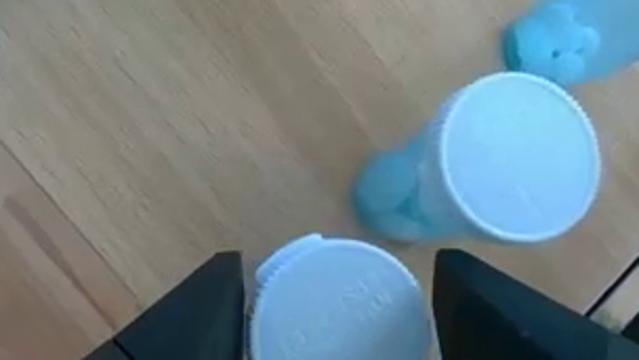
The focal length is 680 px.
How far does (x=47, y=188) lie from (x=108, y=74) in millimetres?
30

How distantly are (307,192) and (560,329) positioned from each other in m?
0.090

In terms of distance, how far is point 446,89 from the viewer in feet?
0.562

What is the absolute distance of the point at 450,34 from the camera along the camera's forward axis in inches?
6.83

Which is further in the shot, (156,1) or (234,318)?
(156,1)

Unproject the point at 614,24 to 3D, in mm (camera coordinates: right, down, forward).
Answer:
(59, -31, 137)

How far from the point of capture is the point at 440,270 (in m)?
0.103

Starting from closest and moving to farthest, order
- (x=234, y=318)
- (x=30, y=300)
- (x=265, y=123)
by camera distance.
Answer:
(x=234, y=318), (x=265, y=123), (x=30, y=300)

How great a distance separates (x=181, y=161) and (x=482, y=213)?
7.8cm

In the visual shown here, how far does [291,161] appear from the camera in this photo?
0.162 meters

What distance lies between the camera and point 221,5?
0.535 feet

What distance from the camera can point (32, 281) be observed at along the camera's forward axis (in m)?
0.282

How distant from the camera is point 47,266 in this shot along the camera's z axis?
0.284 metres

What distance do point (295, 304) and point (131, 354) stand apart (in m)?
0.029

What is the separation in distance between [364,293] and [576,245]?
98 mm

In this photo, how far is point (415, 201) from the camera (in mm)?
140

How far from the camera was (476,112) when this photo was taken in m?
0.105

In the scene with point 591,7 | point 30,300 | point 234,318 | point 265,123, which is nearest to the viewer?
point 234,318

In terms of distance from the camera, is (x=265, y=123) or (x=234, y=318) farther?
(x=265, y=123)

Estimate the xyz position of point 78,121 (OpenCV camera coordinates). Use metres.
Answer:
(-0.055, -0.014, 0.153)

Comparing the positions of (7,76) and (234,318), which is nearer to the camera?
(234,318)

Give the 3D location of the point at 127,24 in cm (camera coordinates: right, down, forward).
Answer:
(-4.6, -3.7, 15.8)
